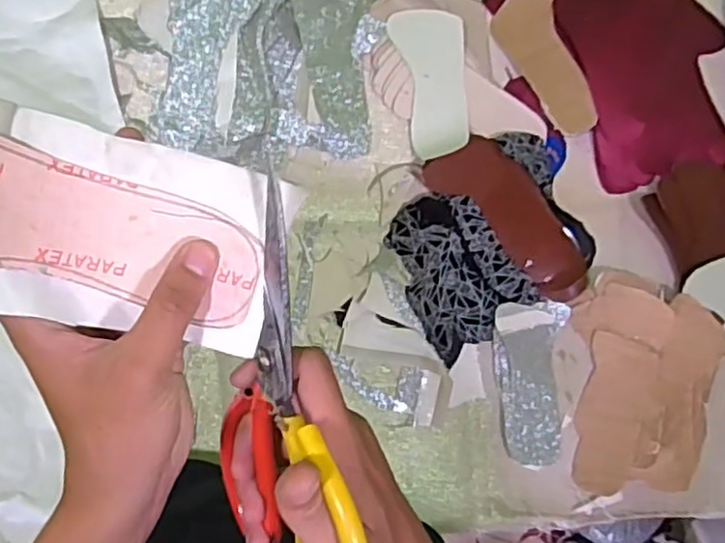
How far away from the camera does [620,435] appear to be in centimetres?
74.1

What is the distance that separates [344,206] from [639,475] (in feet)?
1.349

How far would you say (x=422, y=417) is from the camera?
2.354 ft

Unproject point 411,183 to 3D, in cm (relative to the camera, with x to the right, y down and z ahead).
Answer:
(4.6, -8.8, 74.7)

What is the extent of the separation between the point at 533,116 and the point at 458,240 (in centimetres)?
15.9

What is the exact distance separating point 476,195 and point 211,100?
287 millimetres

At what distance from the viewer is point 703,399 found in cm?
75.1

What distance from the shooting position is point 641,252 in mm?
793

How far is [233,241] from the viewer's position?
29.0cm

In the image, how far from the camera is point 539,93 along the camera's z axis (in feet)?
2.607

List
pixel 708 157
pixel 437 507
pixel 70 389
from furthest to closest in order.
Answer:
1. pixel 708 157
2. pixel 437 507
3. pixel 70 389

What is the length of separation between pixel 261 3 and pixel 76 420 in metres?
0.554

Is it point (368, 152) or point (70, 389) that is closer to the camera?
point (70, 389)

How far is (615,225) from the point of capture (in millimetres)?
796

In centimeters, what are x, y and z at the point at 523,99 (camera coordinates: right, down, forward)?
(16.4, -17.7, 78.5)

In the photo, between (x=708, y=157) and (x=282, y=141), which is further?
(x=708, y=157)

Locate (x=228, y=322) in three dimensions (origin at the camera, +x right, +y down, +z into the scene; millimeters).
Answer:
(-60, 23, 294)

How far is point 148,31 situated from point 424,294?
39.3 centimetres

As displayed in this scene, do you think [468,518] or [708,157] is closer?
[468,518]

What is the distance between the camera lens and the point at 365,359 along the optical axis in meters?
0.713

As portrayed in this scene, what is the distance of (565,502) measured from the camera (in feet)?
2.397

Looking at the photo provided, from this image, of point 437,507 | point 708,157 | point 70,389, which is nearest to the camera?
point 70,389

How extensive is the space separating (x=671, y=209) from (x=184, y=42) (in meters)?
0.543
